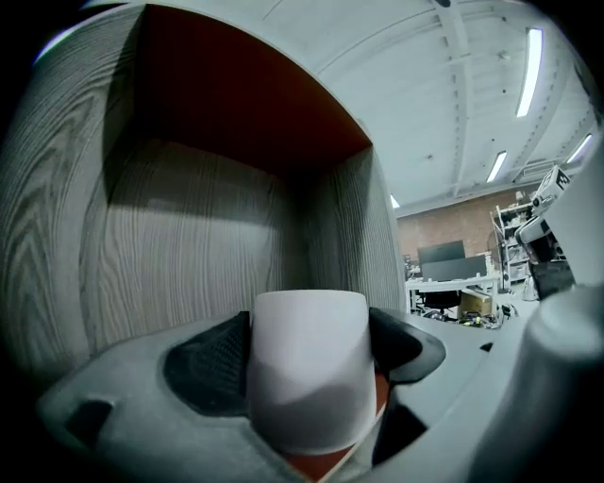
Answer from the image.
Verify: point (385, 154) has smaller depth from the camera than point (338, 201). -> no
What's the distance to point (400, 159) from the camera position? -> 2.2 metres
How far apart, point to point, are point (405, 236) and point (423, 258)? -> 3.1 metres
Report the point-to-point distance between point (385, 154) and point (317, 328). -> 2.9 metres
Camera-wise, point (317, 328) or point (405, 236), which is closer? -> point (317, 328)
